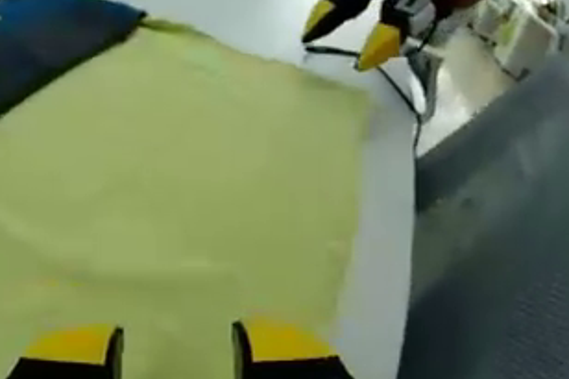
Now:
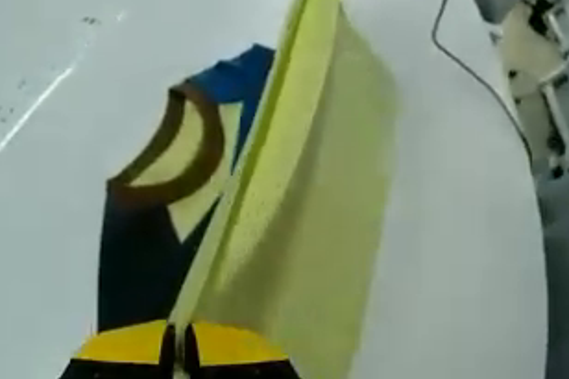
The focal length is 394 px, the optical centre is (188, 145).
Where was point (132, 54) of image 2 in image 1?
out of view
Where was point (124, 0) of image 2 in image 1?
out of view
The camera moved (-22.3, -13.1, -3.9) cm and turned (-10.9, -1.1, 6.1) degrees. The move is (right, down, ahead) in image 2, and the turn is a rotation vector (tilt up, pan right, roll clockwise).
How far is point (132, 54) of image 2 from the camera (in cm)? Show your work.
Match in image 1: out of view, so can't triangulate
Depth: about 41.6 cm
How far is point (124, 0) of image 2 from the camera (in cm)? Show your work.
Match in image 1: out of view, so can't triangulate
Depth: about 48.6 cm
